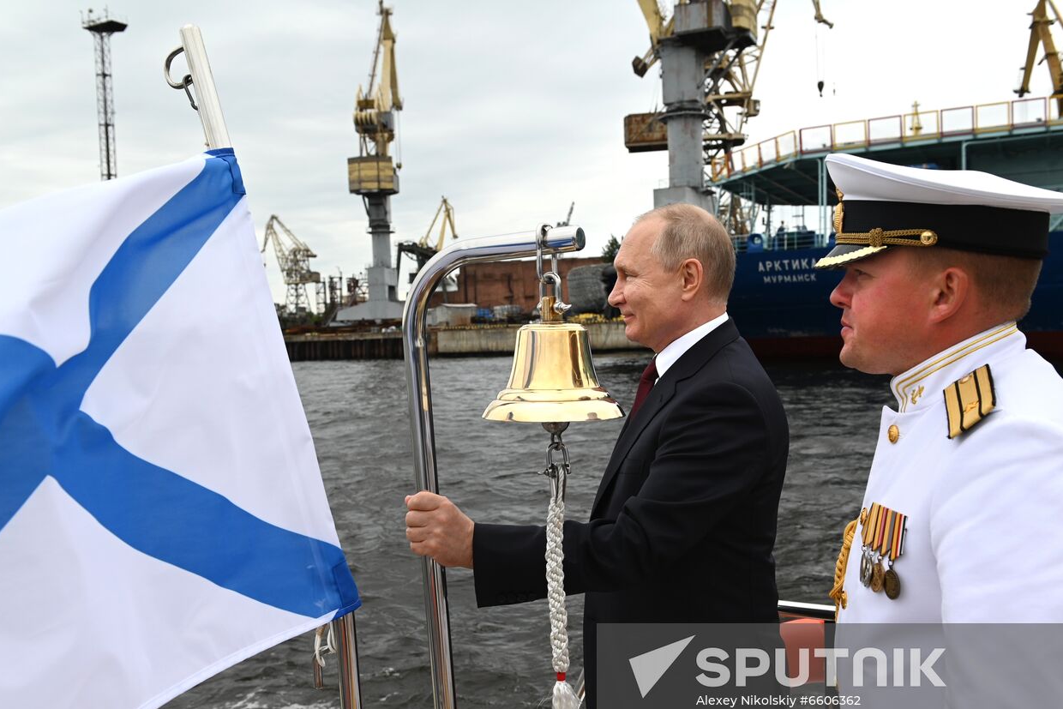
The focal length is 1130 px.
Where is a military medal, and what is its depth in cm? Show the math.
Location: (881, 549)
Edge pixels: (880, 591), (883, 506)
Span in pixels = sqrt((883 - 880)^2 + (591 - 506)^2) = 85 px
True span ≈ 10.0 cm
Depth = focal length * true span / span in pixels = 1130 * 10.0 / 85 = 132.9 cm
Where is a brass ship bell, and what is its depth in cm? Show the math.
Location: (553, 371)
Edge pixels: (551, 272), (553, 422)
Span in pixels = sqrt((553 - 551)^2 + (422 - 272)^2) = 150 px
True span ≈ 21.1 cm
Depth = focal length * true span / span in pixels = 1130 * 21.1 / 150 = 159.0 cm
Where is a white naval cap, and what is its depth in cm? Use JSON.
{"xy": [937, 212], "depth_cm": 132.4}
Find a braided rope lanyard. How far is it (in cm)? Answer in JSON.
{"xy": [556, 574], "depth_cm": 153.0}
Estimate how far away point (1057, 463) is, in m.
1.152
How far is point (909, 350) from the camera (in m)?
1.360
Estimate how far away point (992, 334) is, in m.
1.313
